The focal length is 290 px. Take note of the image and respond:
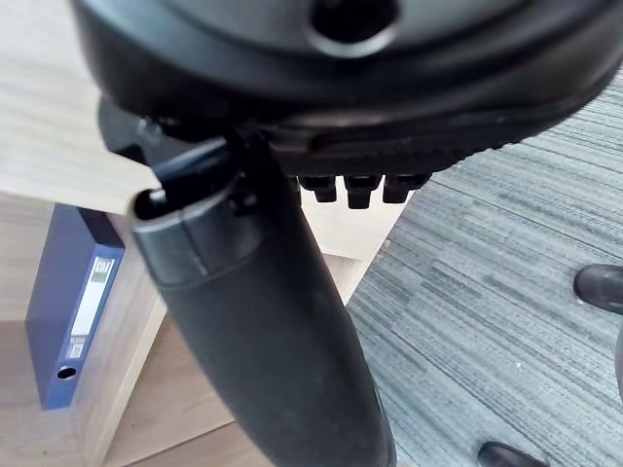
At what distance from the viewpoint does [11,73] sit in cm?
16.1

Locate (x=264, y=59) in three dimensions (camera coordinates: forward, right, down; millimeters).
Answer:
(41, -8, -25)

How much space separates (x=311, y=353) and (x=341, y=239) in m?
0.48

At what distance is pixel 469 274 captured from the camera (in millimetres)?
572

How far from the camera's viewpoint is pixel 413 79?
43 mm

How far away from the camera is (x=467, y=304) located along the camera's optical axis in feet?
1.86

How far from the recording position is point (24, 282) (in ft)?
1.82

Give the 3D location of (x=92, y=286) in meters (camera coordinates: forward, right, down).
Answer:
(0.417, -0.321, 0.071)

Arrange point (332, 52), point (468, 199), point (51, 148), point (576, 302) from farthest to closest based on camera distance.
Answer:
point (468, 199) → point (576, 302) → point (51, 148) → point (332, 52)

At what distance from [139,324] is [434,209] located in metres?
0.57

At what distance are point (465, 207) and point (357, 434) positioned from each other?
60.6cm

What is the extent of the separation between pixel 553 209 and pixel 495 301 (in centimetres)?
18.7

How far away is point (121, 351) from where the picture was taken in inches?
15.49

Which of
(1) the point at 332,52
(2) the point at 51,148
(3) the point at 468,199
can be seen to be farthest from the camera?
(3) the point at 468,199

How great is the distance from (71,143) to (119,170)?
34 millimetres

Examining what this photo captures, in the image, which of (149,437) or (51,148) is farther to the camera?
(149,437)

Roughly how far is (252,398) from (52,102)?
0.23 metres

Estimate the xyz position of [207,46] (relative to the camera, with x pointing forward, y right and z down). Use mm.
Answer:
(40, -15, -26)

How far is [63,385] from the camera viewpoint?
1.495ft

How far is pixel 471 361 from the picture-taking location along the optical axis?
0.55m

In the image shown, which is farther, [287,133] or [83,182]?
[83,182]

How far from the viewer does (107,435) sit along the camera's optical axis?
1.317 feet

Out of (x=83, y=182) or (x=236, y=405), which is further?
(x=83, y=182)
